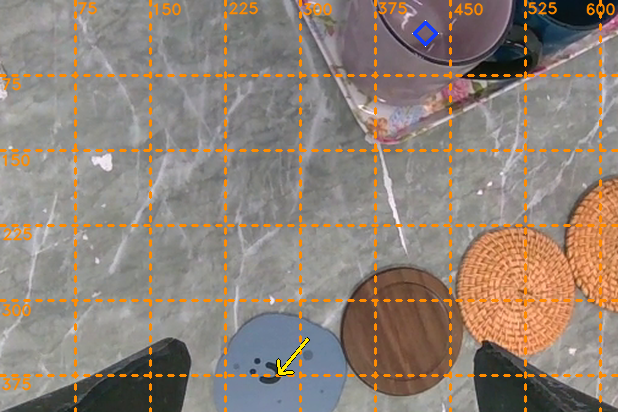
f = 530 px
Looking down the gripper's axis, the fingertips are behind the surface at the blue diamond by 0.275 meters.
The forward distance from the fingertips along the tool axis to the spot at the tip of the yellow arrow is 0.097 meters.
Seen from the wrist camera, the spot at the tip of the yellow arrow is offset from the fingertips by 0.042 meters to the left.
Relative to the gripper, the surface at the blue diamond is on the right.
